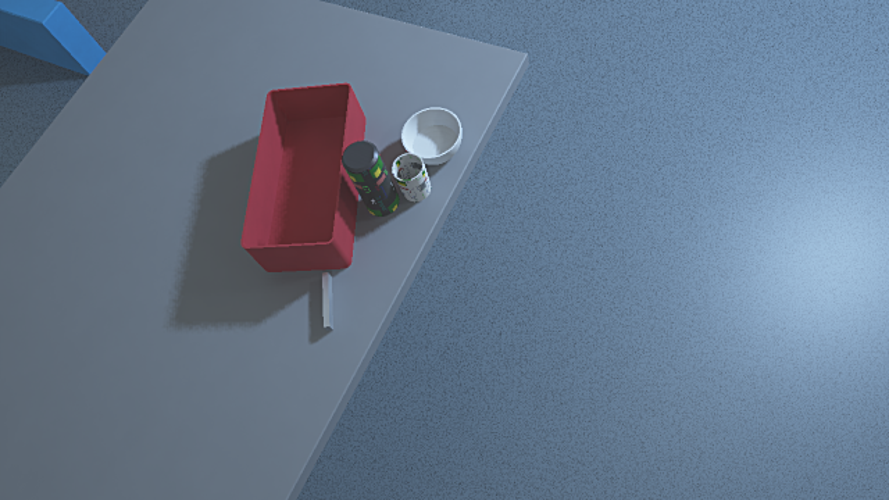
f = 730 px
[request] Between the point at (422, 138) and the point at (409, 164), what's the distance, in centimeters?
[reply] 8
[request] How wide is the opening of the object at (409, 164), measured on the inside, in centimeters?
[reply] 4
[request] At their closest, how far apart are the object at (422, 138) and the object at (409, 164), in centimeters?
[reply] 1
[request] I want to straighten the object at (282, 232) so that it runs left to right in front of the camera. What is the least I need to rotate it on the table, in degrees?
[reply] 88
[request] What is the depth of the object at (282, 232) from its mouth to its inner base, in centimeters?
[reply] 8
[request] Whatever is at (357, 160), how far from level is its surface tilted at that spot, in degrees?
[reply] 1
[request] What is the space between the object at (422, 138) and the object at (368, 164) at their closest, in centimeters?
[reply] 5
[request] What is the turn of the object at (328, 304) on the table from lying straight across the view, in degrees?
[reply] 84
